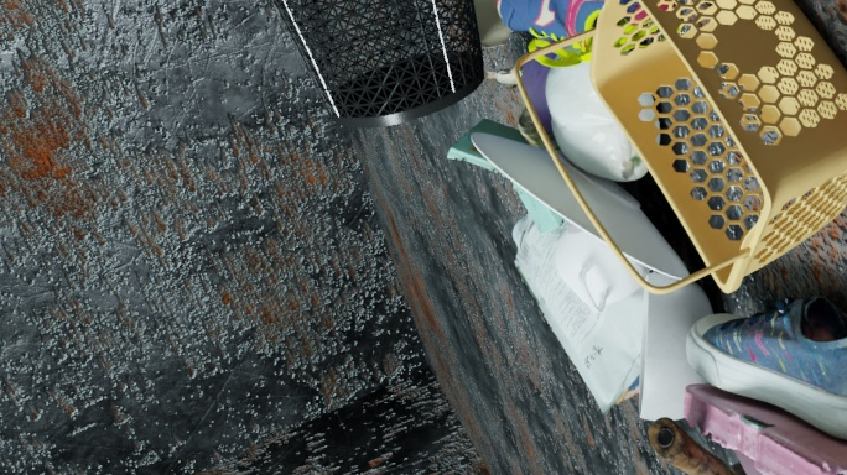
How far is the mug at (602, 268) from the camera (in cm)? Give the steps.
Endpoints: (567, 226), (628, 296)
True size ~ 9.2 cm
Size in pixels = sqrt((628 - 567)**2 + (296 - 226)**2) = 93 px
Focal length ~ 1140 px
Distance from the camera = focal length * true size / size in pixels = 1140 * 9.2 / 93 = 112.8 cm
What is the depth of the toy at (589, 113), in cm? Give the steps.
Endpoints: (554, 66), (618, 182)
True size ~ 11.6 cm
Size in pixels = sqrt((618 - 554)**2 + (182 - 66)**2) = 132 px
Distance from the camera = focal length * true size / size in pixels = 1140 * 11.6 / 132 = 100.2 cm
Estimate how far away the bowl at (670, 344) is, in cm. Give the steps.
Endpoints: (685, 285), (673, 419)
True size ~ 12.0 cm
Size in pixels = sqrt((685 - 673)**2 + (419 - 285)**2) = 135 px
Distance from the camera = focal length * true size / size in pixels = 1140 * 12.0 / 135 = 101.3 cm
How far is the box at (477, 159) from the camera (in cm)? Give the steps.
Endpoints: (459, 138), (563, 221)
True size ~ 13.8 cm
Size in pixels = sqrt((563 - 459)**2 + (221 - 138)**2) = 133 px
Distance from the camera = focal length * true size / size in pixels = 1140 * 13.8 / 133 = 118.3 cm
